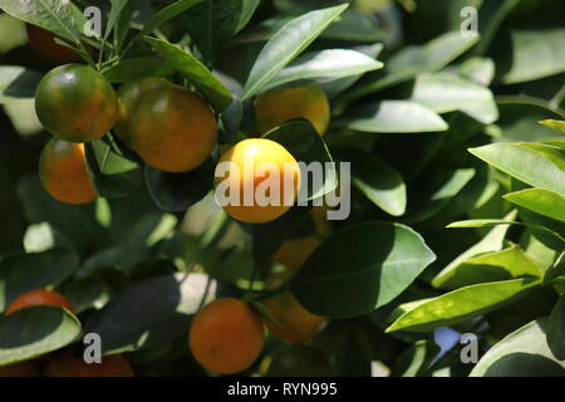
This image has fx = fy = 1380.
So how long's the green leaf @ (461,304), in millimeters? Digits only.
68

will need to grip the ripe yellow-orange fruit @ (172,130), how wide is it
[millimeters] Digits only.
38

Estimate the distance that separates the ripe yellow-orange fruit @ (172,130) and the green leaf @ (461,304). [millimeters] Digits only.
144

